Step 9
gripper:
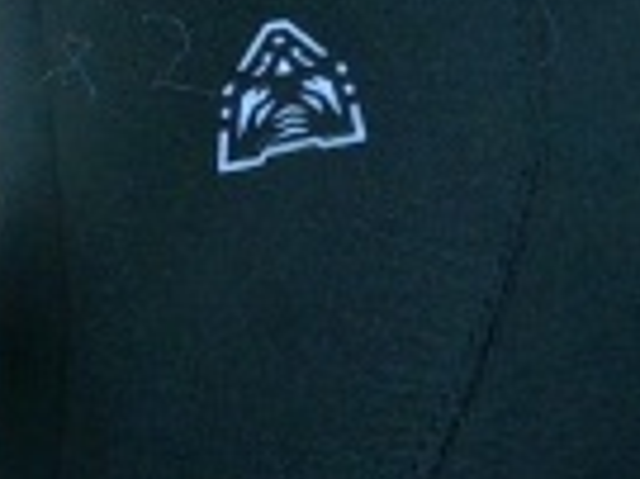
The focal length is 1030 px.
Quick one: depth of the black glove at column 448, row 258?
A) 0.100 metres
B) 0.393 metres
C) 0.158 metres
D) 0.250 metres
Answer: A
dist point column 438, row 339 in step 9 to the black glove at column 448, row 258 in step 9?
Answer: 0.008 metres
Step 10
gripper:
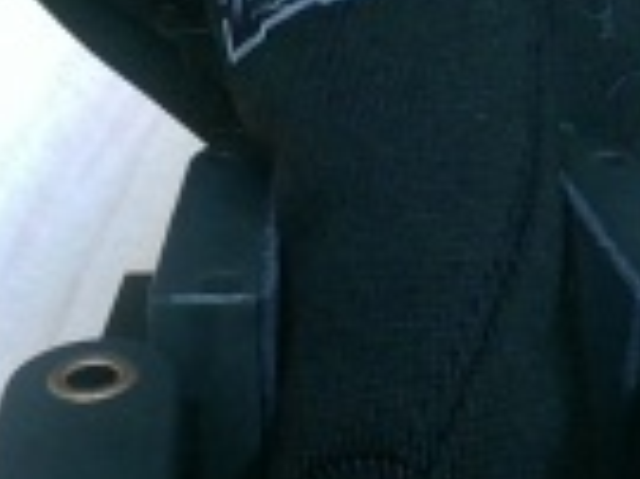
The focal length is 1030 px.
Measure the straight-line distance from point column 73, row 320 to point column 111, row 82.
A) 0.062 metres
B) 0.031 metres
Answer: A
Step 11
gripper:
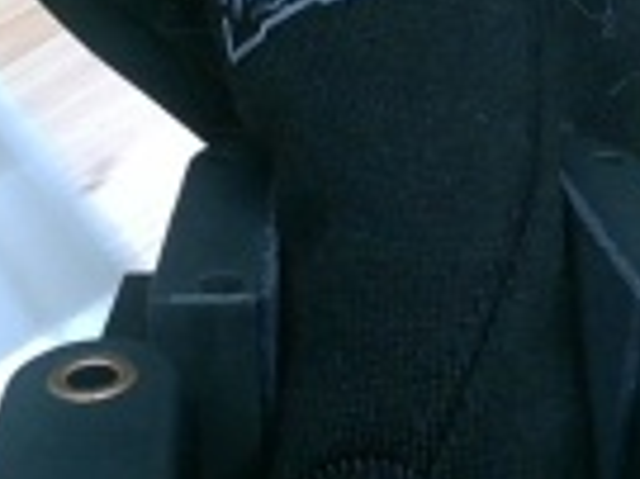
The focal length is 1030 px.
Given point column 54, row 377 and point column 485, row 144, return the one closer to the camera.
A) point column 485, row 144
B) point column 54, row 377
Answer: B
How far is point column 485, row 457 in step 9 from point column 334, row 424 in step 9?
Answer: 0.014 metres
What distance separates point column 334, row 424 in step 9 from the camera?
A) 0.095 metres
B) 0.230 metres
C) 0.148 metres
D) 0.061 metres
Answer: A
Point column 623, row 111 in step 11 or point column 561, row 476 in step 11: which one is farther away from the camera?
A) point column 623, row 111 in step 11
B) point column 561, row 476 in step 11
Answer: A
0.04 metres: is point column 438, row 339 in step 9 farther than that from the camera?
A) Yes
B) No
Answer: A
